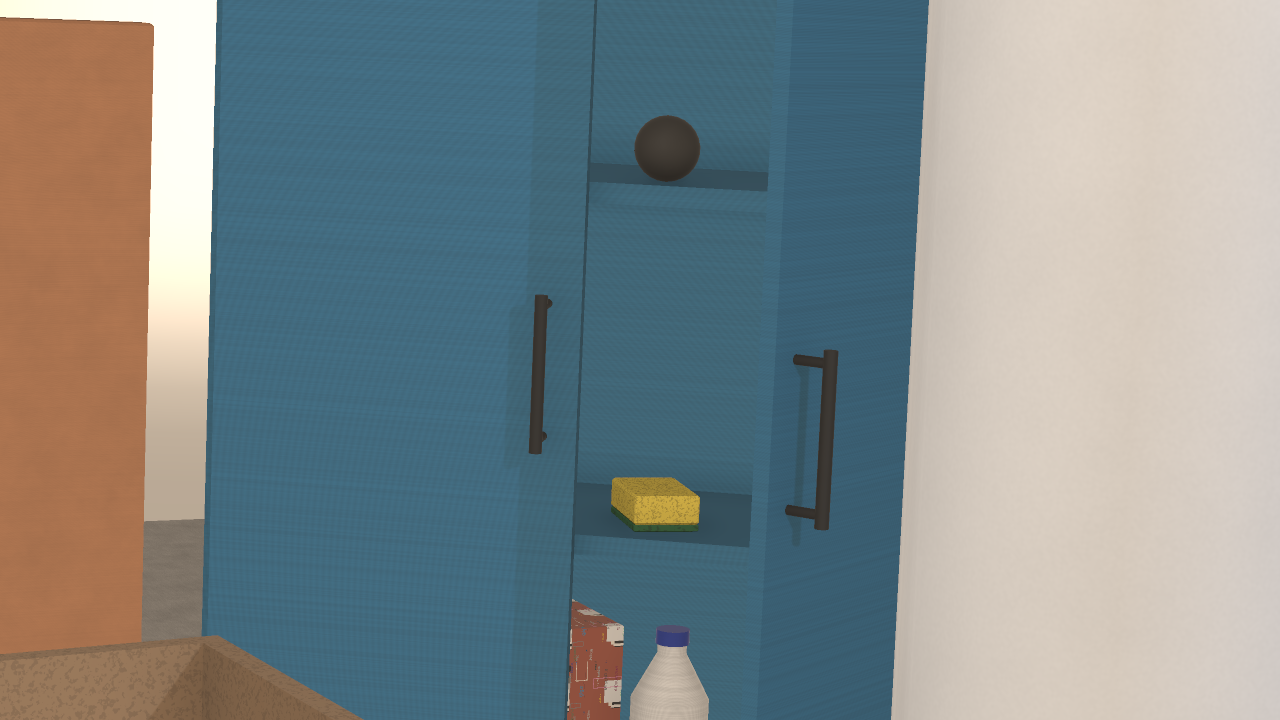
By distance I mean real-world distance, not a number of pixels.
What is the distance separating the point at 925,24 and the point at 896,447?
0.33 m

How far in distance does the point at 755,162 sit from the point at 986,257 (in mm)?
2173

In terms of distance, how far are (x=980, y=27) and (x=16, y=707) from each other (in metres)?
0.64

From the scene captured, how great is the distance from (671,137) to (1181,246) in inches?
77.72

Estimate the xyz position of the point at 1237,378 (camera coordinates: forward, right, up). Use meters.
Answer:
(0.397, 0.085, -0.003)

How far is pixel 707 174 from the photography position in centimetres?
250.6

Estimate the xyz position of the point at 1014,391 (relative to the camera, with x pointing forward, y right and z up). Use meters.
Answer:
(0.405, 0.055, -0.005)

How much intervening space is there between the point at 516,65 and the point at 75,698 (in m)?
1.41

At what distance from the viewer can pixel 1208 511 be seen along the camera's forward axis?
39.8 cm

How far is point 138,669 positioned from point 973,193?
62.9 centimetres

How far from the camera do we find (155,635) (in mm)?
4565

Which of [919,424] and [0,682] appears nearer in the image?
[919,424]

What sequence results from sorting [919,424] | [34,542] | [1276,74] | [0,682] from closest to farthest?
[1276,74] → [919,424] → [0,682] → [34,542]

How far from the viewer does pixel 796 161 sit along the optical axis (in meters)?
2.04

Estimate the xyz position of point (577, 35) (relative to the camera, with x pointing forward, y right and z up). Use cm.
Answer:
(232.0, -5.2, 27.1)

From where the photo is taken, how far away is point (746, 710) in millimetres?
2084

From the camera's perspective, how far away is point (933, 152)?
16.59 inches

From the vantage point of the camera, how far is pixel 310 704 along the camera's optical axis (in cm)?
91.6

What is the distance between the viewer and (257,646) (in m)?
2.43

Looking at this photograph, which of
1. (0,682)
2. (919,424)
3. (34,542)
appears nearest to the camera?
(919,424)

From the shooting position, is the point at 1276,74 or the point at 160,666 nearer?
the point at 1276,74

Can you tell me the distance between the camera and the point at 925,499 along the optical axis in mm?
423

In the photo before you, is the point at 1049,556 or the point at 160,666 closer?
the point at 1049,556
